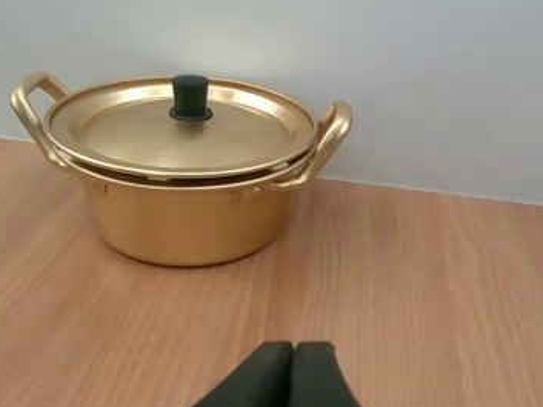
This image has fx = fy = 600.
[INFO] the pot at pixel 185,217 distance to camera (inches): 14.0
[INFO] the spot at pixel 142,102 distance to camera (inches): 17.1
[INFO] the spot at pixel 139,278 distance to camera (inches): 14.8
